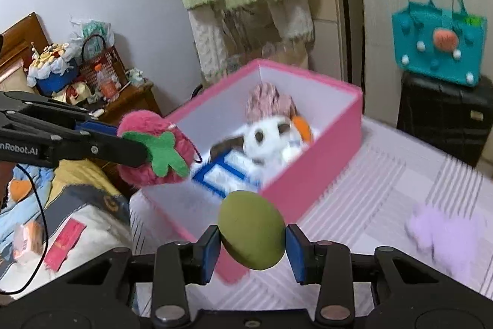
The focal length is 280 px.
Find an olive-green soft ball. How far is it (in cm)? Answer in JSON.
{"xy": [251, 224], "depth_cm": 12.9}
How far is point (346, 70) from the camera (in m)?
1.292
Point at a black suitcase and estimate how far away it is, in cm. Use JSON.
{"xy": [453, 117], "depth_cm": 72.0}
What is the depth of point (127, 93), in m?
1.081
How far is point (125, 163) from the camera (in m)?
0.175
